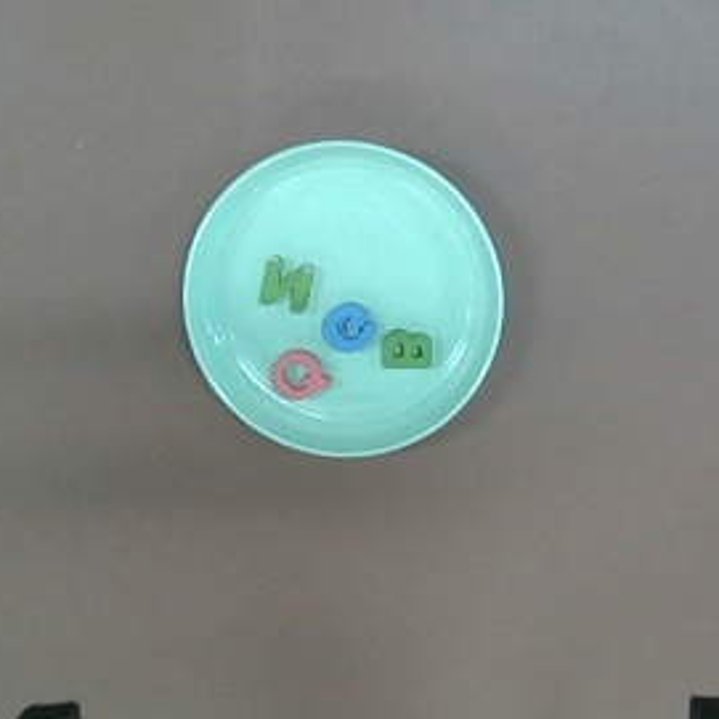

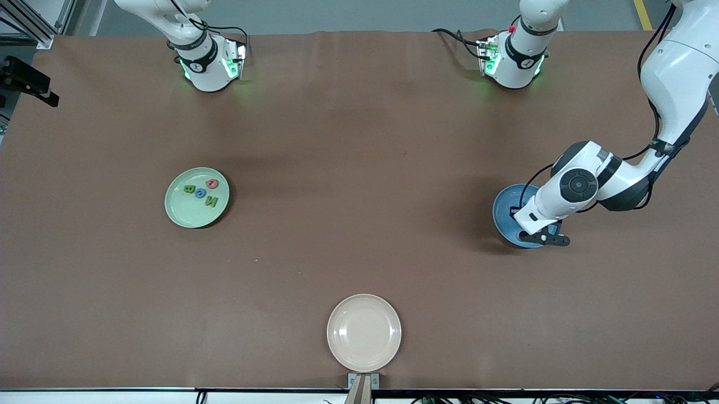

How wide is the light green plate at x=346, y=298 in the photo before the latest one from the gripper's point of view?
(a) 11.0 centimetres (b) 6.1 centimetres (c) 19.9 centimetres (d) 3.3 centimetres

(c) 19.9 centimetres

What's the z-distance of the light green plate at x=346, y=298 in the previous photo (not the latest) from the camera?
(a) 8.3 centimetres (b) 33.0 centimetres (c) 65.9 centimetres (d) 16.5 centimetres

(c) 65.9 centimetres

